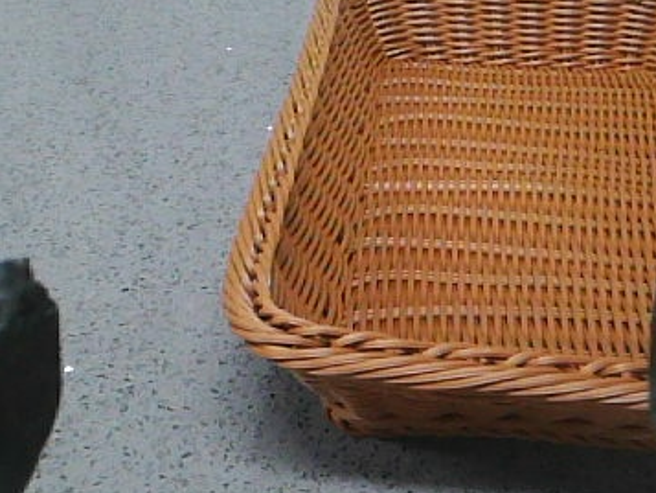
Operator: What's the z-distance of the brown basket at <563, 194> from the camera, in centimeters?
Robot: 43 cm
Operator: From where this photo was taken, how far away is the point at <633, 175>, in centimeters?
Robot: 44 cm
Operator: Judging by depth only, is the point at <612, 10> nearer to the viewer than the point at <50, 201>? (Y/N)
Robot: N
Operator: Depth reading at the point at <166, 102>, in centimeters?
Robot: 52 cm
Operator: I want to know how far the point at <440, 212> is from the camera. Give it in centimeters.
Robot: 42 cm
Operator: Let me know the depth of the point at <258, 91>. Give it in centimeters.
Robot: 53 cm
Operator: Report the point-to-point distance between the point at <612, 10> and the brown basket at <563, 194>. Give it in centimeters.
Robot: 15 cm
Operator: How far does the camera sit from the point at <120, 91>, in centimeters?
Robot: 53 cm
